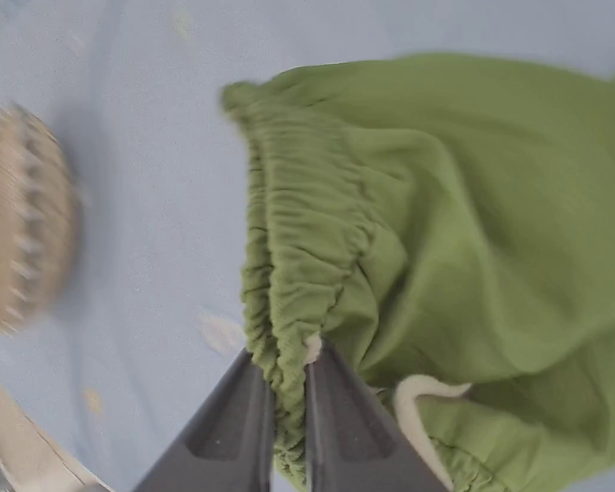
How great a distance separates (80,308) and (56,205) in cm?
12.5

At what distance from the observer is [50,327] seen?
1.071ft

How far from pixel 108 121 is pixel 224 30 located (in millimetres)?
168

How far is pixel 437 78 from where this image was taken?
0.172m

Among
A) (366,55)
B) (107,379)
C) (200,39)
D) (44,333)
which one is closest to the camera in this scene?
(366,55)

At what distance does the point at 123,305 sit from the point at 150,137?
0.554 feet

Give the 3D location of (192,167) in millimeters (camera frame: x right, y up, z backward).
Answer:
(-98, 65, -244)

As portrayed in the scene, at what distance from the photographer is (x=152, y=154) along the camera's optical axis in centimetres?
25.9

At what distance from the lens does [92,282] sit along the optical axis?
0.292m

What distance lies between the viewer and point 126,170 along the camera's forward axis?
0.270m

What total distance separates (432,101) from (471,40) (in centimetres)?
6.6

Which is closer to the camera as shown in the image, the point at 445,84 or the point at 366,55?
the point at 445,84

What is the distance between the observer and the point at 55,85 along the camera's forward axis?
0.320 m

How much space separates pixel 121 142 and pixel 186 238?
0.443ft

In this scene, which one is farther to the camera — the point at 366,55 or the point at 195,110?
the point at 195,110

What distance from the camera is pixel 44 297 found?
0.876 ft

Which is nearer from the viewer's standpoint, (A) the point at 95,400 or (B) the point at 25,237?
(B) the point at 25,237

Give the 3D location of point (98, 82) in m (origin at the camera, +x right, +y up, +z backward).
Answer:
(-0.253, 0.188, -0.285)

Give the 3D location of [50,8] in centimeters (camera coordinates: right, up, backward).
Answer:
(-48.3, 42.2, -34.2)

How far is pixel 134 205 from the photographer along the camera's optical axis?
0.879 ft

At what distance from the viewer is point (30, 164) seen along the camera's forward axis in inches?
8.56

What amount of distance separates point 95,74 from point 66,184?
149 mm

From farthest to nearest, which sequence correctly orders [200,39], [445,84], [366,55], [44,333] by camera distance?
1. [44,333]
2. [200,39]
3. [366,55]
4. [445,84]
